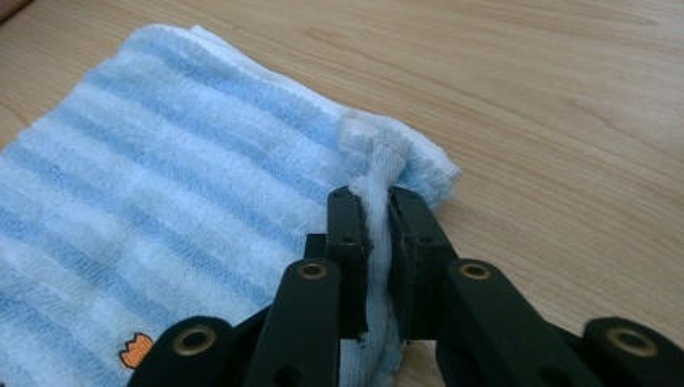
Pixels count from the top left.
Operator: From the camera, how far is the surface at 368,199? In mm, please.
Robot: Somewhere near 90 millimetres.
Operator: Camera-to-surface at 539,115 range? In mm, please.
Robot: Somewhere near 131 millimetres.
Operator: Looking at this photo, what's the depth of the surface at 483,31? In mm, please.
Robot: Its depth is about 154 millimetres.
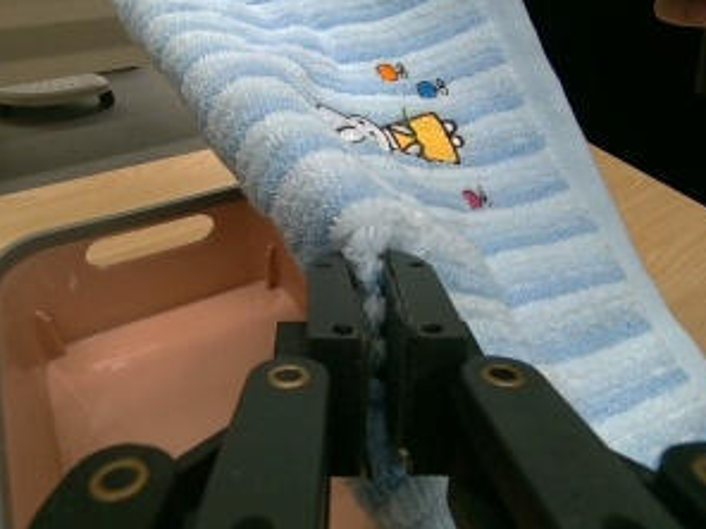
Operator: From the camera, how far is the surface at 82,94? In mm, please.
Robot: Somewhere near 1704 millimetres.
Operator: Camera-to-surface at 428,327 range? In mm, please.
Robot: Somewhere near 81 millimetres.
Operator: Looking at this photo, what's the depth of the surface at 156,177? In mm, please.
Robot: Its depth is about 500 millimetres.
